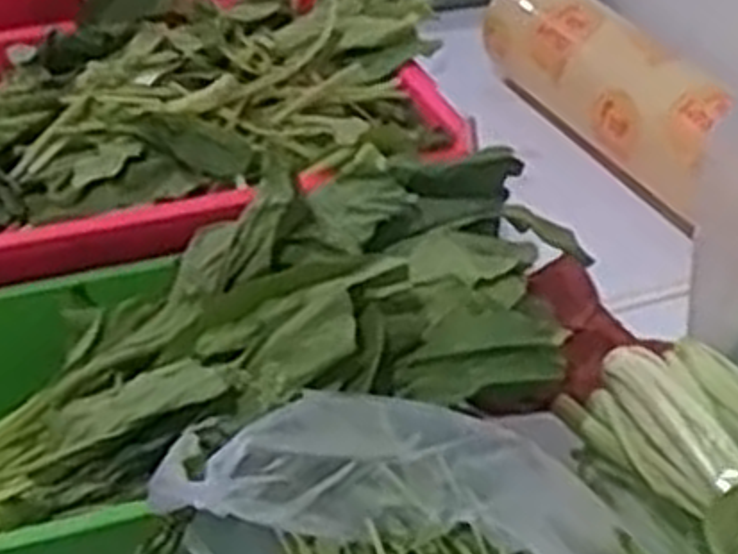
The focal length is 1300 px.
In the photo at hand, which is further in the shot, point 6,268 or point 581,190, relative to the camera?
point 581,190

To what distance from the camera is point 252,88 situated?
97.5cm

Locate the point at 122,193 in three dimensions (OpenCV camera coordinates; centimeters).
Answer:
(-17.0, -5.6, 91.6)

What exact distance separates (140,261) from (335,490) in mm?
361

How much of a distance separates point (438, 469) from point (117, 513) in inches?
8.16

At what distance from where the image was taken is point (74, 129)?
94.3cm

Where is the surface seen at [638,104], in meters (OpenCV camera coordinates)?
(0.218, -0.138, 1.068)

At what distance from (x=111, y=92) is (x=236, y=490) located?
1.642ft

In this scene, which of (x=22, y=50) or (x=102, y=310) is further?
(x=22, y=50)

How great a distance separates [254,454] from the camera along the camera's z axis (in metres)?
0.55

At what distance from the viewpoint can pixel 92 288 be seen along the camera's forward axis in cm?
84.6

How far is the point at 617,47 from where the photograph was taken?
1096mm

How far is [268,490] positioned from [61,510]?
0.20 meters

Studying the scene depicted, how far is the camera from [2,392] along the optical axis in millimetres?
834

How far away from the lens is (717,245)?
2.576 feet

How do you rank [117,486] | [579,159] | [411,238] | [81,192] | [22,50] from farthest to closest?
[579,159] > [22,50] > [81,192] > [411,238] > [117,486]

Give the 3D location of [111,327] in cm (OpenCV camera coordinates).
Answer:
(-15.5, 3.1, 79.2)

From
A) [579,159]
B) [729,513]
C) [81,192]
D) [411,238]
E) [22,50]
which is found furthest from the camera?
[579,159]

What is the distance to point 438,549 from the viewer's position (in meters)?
0.53

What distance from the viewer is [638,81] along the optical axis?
3.513 ft

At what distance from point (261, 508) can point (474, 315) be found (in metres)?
0.23

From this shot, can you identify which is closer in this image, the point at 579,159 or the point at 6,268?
the point at 6,268

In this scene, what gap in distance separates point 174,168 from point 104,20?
0.650 feet
